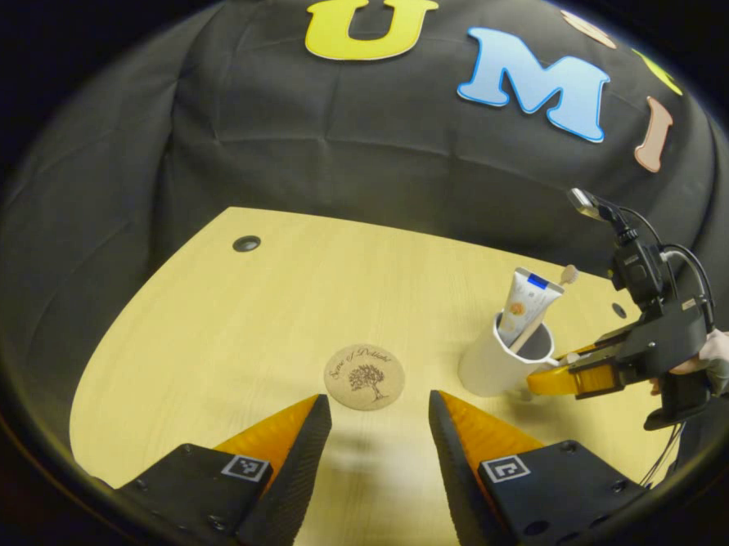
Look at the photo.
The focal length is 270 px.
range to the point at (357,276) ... 46.2cm.
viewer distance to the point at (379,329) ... 37.2cm.
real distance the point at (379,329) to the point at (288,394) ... 16.8cm.
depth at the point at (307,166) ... 69.2cm.
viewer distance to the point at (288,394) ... 26.9cm.
